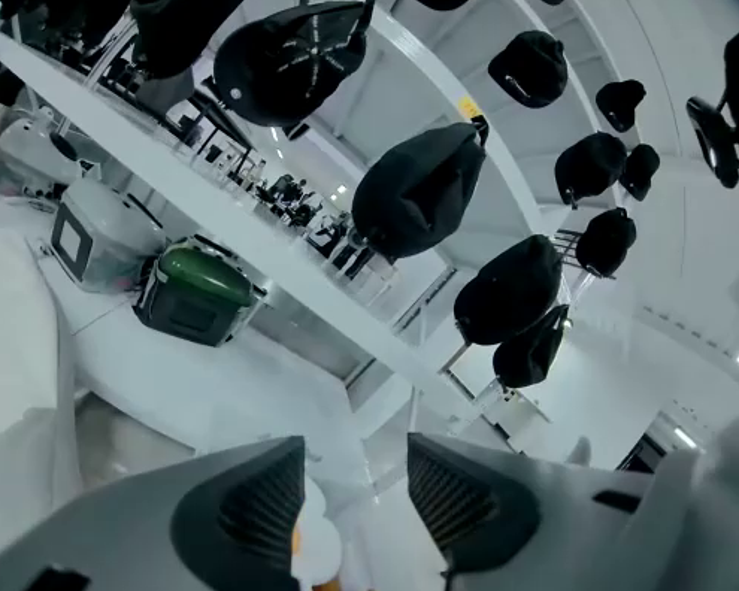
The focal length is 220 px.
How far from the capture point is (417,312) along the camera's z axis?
108.2cm

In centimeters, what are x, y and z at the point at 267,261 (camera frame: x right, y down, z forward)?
(-14.5, -5.1, 30.9)

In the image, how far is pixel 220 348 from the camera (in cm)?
63.2

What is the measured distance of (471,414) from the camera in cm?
56.7

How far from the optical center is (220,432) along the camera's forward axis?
0.39 meters

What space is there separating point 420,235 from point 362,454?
0.76 meters

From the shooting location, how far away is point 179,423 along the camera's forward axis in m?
0.34

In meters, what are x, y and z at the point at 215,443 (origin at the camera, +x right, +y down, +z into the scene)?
(-0.338, 0.317, 0.364)

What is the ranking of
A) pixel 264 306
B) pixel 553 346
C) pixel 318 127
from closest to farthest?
pixel 553 346
pixel 318 127
pixel 264 306

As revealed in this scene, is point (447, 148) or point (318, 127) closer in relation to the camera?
point (447, 148)

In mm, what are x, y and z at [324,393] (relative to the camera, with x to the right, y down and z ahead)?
(-188, 411, 879)

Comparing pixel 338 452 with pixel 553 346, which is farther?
pixel 338 452

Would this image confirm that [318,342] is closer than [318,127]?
No

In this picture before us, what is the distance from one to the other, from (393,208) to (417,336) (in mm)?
783

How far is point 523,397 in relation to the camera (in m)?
3.12

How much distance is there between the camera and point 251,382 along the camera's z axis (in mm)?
614

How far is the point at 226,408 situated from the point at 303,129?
1.00m

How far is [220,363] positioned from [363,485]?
586 mm

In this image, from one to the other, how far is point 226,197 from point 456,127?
333mm

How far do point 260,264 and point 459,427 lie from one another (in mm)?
658

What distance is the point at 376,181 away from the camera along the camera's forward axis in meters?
0.28

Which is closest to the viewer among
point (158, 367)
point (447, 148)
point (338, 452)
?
point (447, 148)

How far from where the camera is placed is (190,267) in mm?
498
